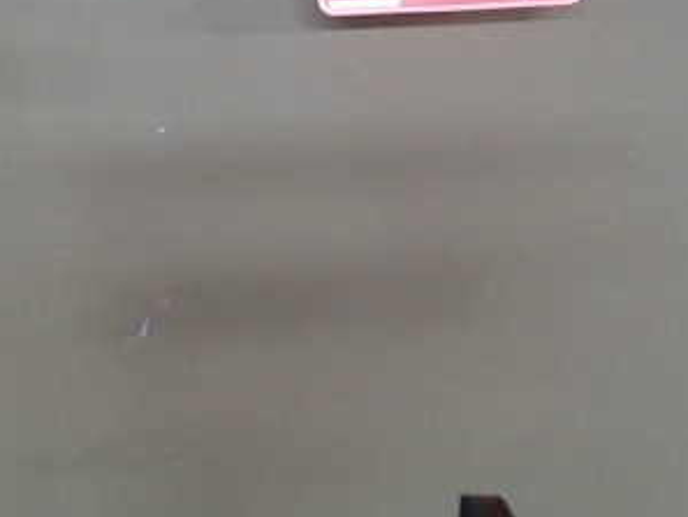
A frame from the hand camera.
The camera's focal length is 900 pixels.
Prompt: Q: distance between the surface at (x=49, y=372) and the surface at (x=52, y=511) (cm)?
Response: Somewhere around 10 cm.

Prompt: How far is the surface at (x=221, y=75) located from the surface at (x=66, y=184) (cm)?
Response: Roughly 12 cm.

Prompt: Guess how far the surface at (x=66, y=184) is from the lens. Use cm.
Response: 56 cm or so.

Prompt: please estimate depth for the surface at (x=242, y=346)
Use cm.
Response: Maybe 60 cm.

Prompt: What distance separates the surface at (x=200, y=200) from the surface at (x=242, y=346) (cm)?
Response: 10 cm

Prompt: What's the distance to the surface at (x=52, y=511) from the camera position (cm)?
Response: About 62 cm from the camera.

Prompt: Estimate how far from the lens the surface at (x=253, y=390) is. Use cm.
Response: It's 61 cm away.

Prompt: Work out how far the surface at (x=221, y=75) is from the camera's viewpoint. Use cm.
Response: Approximately 55 cm.

